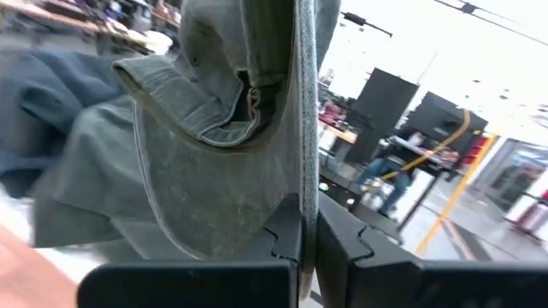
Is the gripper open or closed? Closed on the fabric
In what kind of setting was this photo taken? It was taken in a brightly lit indoor workspace with cluttered tables in the background.
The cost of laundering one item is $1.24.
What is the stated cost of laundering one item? The stated cost of laundering one item is $1.24.
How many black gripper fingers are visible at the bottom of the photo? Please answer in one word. Two
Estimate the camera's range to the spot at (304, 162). 0.088 m
